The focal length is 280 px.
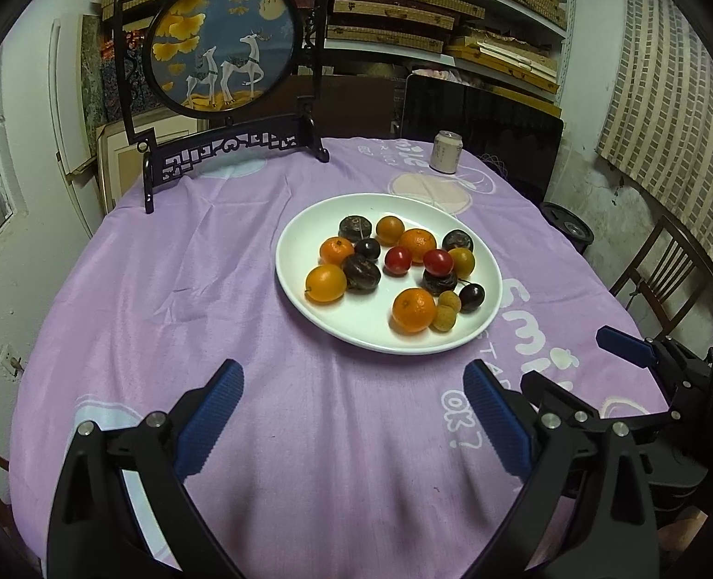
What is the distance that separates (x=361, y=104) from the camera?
1.05 metres

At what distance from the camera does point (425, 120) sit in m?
1.07

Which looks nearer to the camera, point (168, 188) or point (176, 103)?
point (176, 103)

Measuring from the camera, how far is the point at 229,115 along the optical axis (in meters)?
0.43

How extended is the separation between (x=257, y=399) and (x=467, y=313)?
221mm

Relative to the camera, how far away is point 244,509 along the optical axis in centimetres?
14.4

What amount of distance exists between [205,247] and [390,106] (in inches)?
44.53

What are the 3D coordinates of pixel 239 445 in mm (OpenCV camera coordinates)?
(-88, 119, 179)

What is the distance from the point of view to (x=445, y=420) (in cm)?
21.3

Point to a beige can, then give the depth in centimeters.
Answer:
(446, 150), 53.8 centimeters

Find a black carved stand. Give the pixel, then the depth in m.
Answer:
(223, 141), 0.462 m

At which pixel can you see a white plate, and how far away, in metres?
(306,220), 0.340 metres

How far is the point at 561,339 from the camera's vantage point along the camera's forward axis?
0.905ft

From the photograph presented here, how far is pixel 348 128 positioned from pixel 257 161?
0.75 meters

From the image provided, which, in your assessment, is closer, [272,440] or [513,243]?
[272,440]

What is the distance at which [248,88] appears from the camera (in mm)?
409

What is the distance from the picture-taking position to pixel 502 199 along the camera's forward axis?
1.657ft

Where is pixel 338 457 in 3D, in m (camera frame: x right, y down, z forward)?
(-0.013, 0.125, 0.185)

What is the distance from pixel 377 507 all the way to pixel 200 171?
0.61 meters

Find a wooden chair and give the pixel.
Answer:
[662, 270]

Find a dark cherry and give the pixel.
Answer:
[471, 297]

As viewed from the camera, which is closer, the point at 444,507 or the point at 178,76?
the point at 444,507
